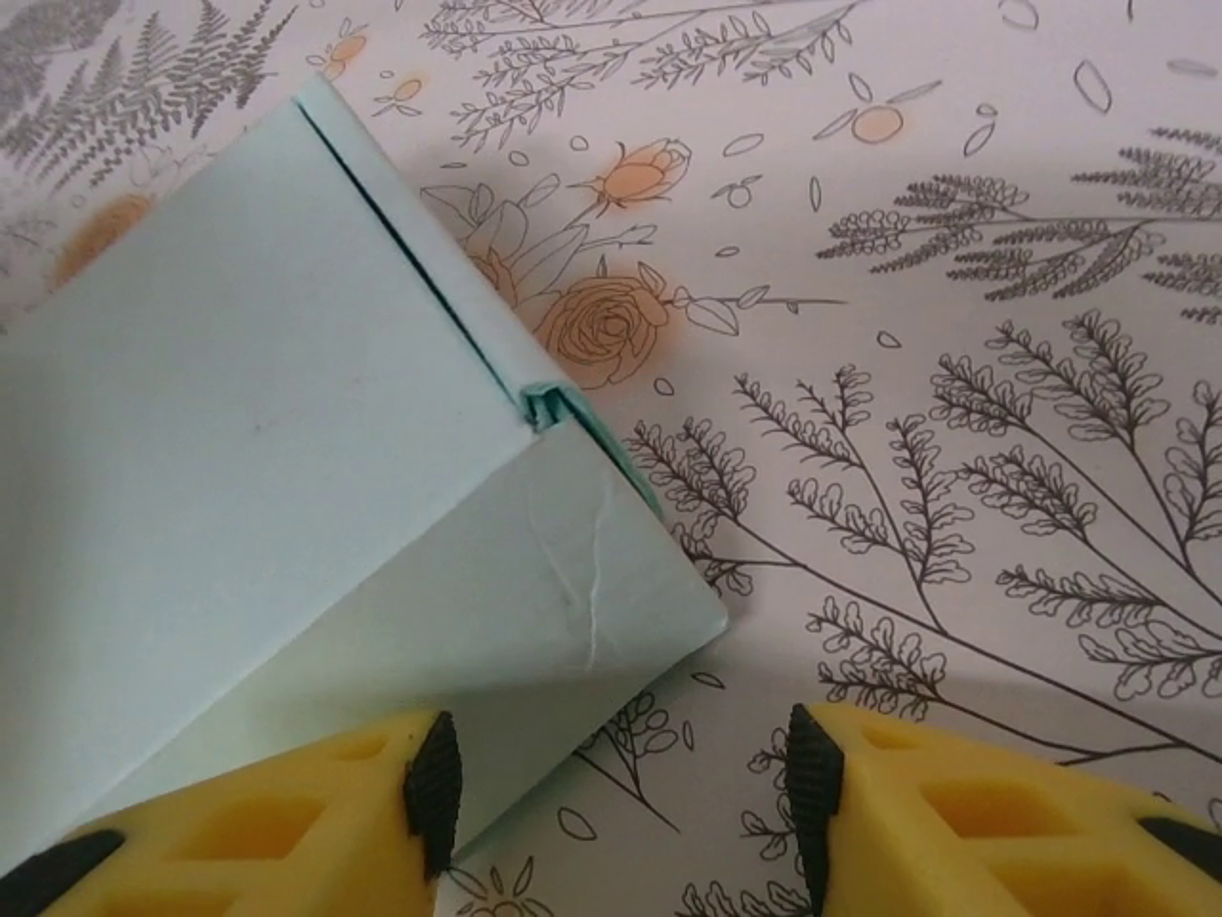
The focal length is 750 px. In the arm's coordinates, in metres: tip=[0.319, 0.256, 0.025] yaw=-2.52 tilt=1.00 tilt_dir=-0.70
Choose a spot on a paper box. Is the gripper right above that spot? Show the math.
Paper box: pixel (316, 501)
Spot straight below the gripper: (660, 755)
Error right in the image ~ -0.026 m
Error up in the image ~ 0.025 m
Image right, in the arm's axes = (cos(yaw), sin(yaw)) = (cos(-2.52), sin(-2.52)) = (-0.813, -0.582)
Image up, in the arm's axes = (-sin(yaw), cos(yaw)) = (0.582, -0.813)
Move = error right * image right + error up * image up = -0.026 * (-0.813, -0.582) + 0.025 * (0.582, -0.813) = (0.036, -0.005) m
New position = tip + move = (0.319, 0.256) + (0.036, -0.005) = (0.355, 0.251) m
Distance to move = sqrt(0.036**2 + (-0.005)**2) = 0.036 m
Lined up (within 0.02 m)? 0.036 >= 0.02, so no
